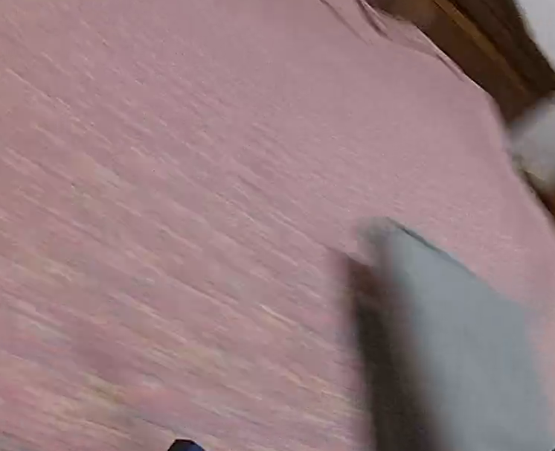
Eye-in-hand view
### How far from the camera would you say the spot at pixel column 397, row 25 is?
174.2 cm

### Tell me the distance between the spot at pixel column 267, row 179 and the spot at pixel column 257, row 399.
17.5 cm

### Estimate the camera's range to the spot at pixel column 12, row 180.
18.7 cm

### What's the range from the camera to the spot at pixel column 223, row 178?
29.2 cm

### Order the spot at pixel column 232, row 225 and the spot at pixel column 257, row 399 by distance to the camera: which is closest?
The spot at pixel column 257, row 399

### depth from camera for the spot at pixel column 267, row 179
32.5 cm

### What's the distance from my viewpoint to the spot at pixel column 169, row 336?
18.4 cm

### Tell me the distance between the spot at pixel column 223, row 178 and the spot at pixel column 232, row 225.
4.3 cm

